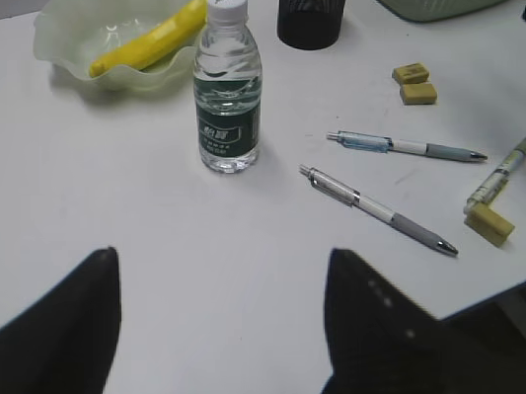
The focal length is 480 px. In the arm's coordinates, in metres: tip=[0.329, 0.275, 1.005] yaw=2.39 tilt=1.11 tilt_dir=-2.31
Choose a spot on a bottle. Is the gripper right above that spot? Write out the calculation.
Bottle: pixel (228, 101)
Spot straight below the gripper: below the image
Offset right in the image ≈ 0.008 m
Offset up in the image ≈ 0.237 m
Image right, in the arm's axes = (cos(yaw), sin(yaw)) = (cos(2.39), sin(2.39)) = (-0.731, 0.683)
Image up, in the arm's axes = (-sin(yaw), cos(yaw)) = (-0.683, -0.731)
Move = offset right * image right + offset up * image up = 0.008 * (-0.731, 0.683) + 0.237 * (-0.683, -0.731) = (-0.168, -0.168) m
Target = tip + move = (0.329, 0.275) + (-0.168, -0.168) = (0.161, 0.107) m
Distance to move = sqrt((-0.168)^2 + (-0.168)^2) = 0.238 m
Lined up (within 0.02 m)? 0.238 >= 0.02, so no
